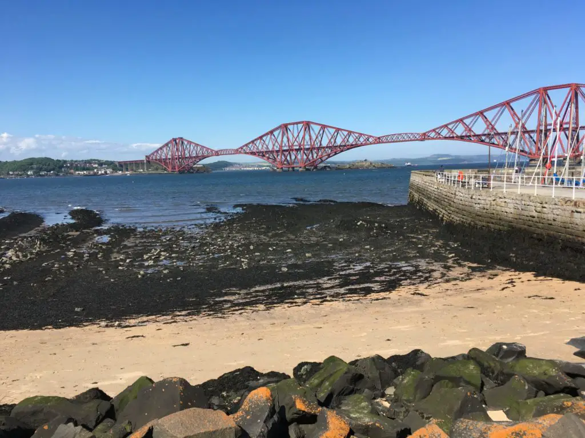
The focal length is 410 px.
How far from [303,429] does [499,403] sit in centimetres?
197

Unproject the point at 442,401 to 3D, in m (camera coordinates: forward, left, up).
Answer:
(3.92, -1.43, -1.74)

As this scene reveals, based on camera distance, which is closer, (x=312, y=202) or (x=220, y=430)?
(x=220, y=430)

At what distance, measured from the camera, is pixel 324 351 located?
6.32 metres

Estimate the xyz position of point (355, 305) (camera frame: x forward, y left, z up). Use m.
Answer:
(9.07, -1.40, -1.93)

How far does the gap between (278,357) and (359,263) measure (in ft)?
27.2

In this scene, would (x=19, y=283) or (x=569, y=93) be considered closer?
(x=19, y=283)

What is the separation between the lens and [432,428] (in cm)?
316

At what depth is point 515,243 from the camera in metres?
14.6

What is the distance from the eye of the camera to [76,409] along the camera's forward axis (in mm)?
4152

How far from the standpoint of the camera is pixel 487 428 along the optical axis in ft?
10.1

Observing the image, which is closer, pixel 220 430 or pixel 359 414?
pixel 220 430

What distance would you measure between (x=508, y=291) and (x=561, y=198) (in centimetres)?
584

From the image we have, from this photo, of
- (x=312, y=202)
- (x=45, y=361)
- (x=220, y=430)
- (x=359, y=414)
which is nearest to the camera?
(x=220, y=430)

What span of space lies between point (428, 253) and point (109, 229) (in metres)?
18.1

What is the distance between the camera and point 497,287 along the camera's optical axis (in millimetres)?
10141

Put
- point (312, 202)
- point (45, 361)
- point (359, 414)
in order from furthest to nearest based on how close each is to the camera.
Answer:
1. point (312, 202)
2. point (45, 361)
3. point (359, 414)

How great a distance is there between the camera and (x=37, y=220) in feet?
97.5

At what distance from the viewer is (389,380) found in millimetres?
4793

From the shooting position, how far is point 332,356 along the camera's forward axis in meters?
5.14

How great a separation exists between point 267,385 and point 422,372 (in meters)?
1.78

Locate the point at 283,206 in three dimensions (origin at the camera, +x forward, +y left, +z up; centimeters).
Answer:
(3712, 85, 116)

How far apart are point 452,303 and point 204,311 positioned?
17.8 ft
